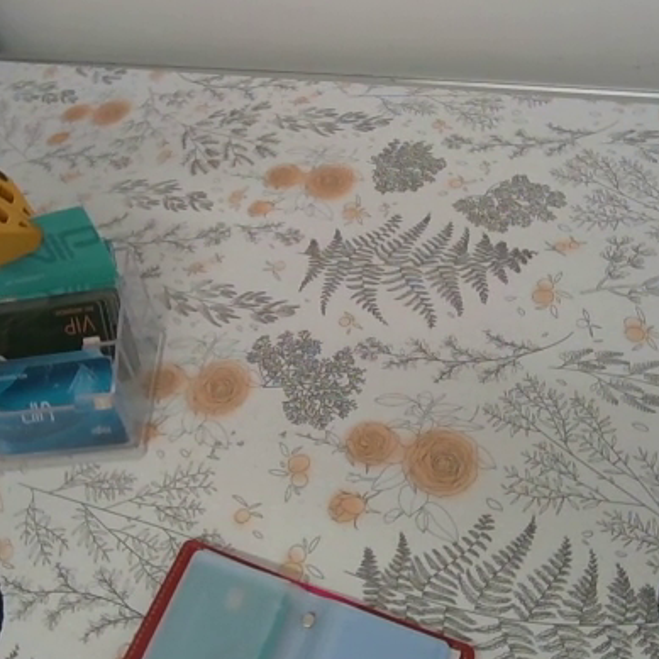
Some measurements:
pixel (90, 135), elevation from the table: 0.0 inches
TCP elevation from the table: 9.7 inches
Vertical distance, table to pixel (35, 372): 1.9 inches
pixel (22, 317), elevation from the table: 2.3 inches
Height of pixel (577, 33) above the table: 0.6 inches
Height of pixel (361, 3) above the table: 1.5 inches
